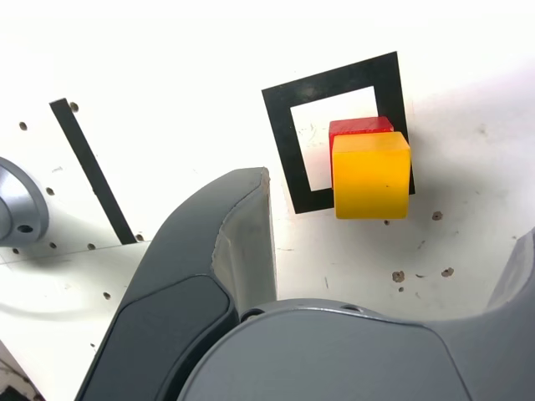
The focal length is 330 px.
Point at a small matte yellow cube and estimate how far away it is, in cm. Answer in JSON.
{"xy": [370, 162], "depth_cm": 17.2}
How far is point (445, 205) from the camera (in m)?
0.253
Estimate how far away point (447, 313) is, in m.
0.293
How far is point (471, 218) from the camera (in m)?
0.253
